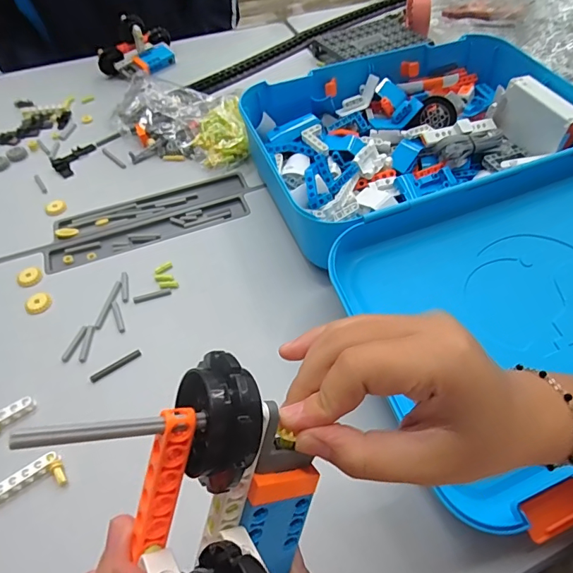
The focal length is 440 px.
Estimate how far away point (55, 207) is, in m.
0.56
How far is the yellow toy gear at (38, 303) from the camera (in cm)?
47.2
